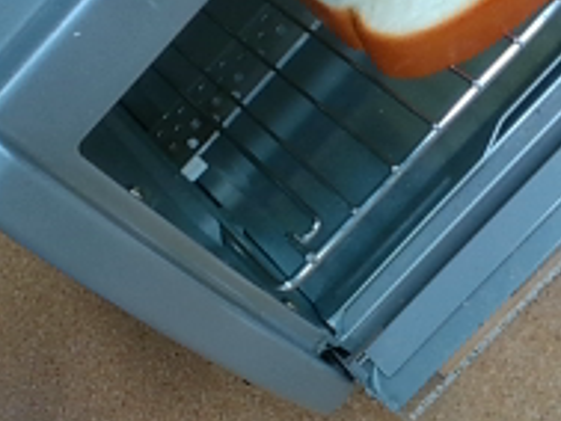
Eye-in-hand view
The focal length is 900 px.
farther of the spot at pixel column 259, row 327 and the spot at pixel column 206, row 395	spot at pixel column 206, row 395
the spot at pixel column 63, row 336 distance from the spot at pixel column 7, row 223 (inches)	11.4
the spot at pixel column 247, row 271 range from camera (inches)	11.3
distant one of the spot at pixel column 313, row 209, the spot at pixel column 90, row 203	spot at pixel column 313, row 209
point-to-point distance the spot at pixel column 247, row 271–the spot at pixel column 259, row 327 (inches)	0.7
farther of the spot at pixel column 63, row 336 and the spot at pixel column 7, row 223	spot at pixel column 63, row 336
